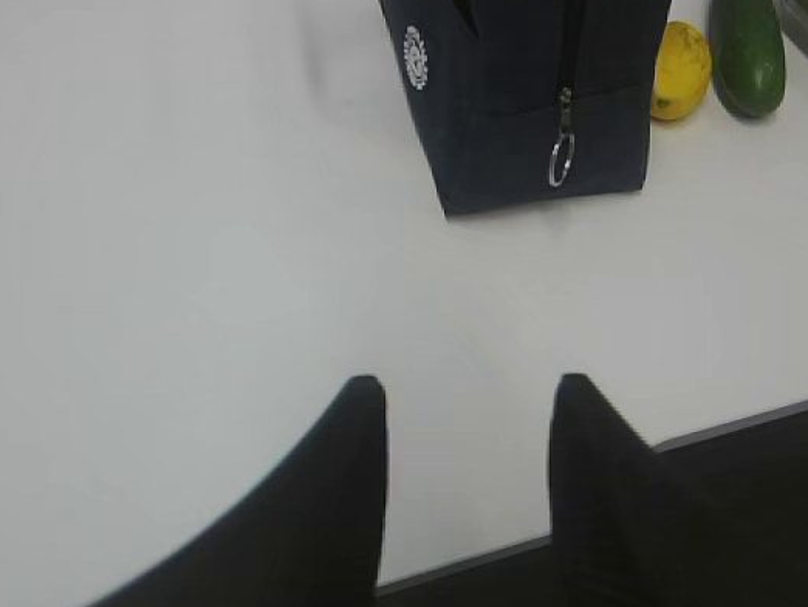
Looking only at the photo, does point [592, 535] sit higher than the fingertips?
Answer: No.
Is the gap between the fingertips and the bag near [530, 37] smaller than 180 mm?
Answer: No.
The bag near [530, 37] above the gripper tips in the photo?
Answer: Yes.
